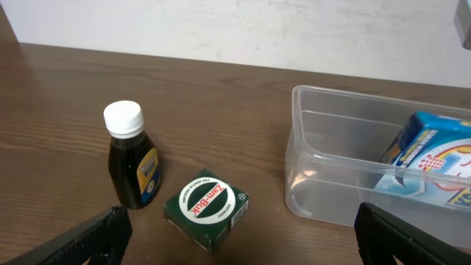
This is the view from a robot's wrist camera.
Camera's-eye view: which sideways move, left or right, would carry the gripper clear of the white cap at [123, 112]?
right
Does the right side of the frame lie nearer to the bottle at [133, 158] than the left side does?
no
